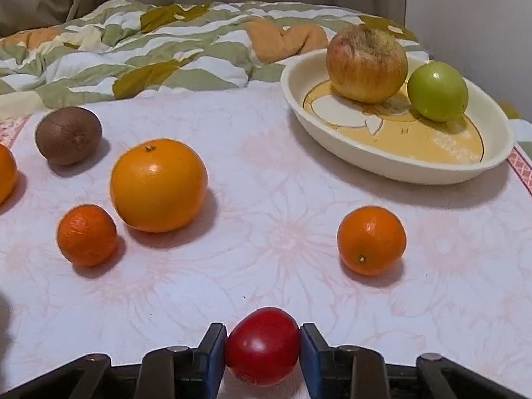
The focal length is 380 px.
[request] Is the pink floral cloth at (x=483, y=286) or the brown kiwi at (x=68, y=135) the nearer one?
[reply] pink floral cloth
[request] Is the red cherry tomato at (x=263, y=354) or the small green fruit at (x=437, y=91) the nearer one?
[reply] red cherry tomato
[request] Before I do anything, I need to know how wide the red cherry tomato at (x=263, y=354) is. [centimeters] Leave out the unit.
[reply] 3.0
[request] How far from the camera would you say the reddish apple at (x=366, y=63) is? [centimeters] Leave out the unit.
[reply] 26.9
